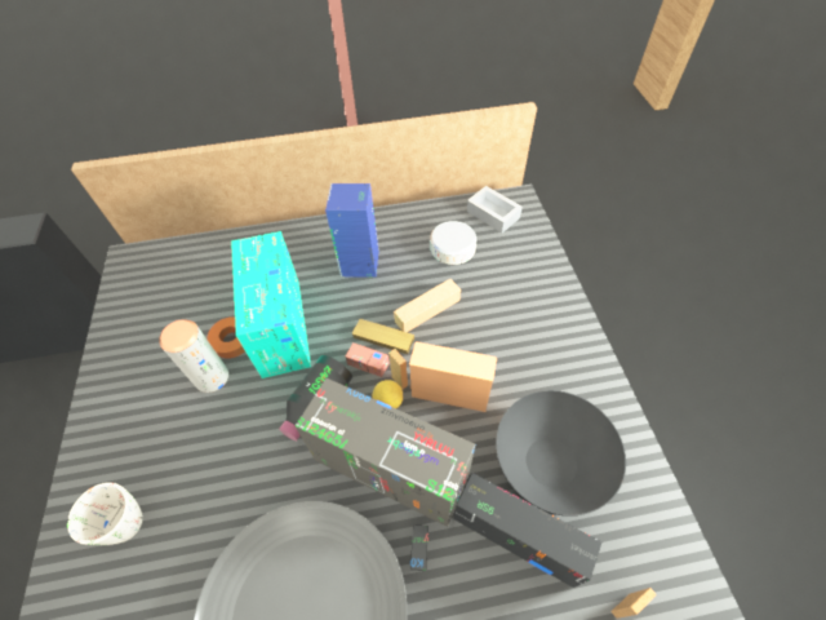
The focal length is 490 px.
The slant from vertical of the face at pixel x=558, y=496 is 52°.
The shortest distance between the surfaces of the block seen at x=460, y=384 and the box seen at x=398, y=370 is 1.0 cm.
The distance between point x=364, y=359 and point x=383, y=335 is 6.2 cm.
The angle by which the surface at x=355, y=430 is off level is 0°.
